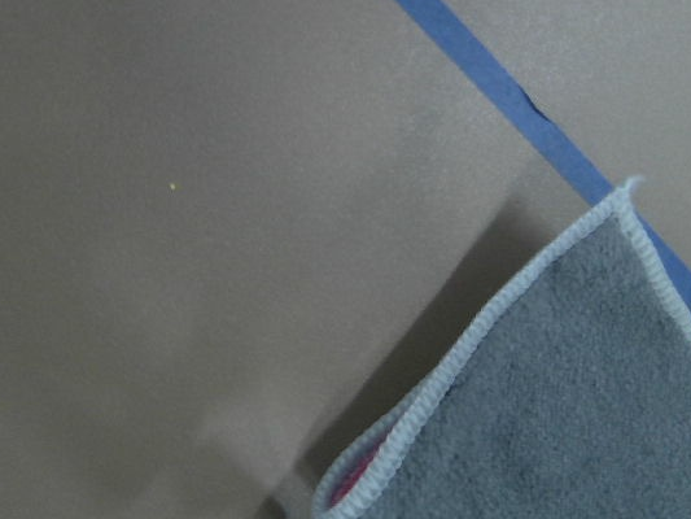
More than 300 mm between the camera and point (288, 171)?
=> No.
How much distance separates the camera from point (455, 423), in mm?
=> 164 mm.
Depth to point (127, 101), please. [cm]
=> 13.6 cm.
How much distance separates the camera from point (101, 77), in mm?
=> 133 mm.
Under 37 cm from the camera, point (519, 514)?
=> Yes.
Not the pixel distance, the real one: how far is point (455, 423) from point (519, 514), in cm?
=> 3.7 cm.
